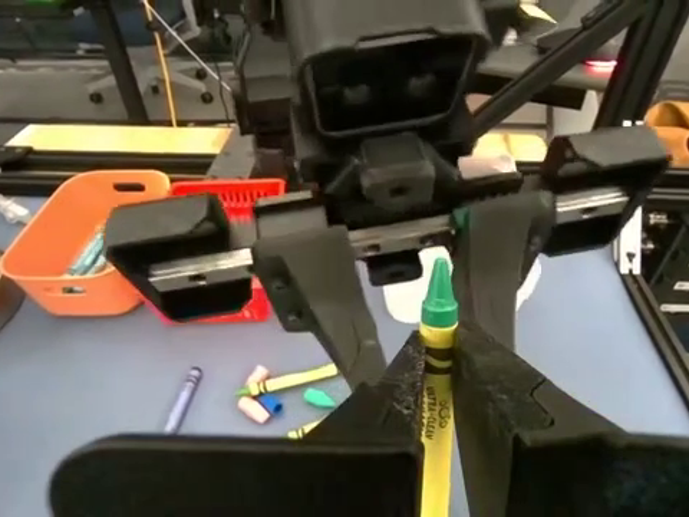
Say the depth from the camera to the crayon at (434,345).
Measured from the camera, the crayon at (434,345) is 3.6 inches away.
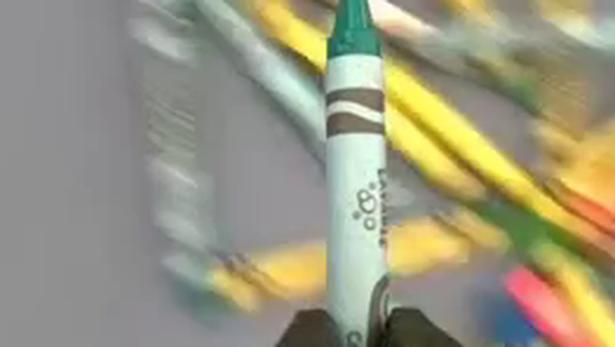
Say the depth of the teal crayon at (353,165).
Measured from the camera, the teal crayon at (353,165) is 4.2 inches away.
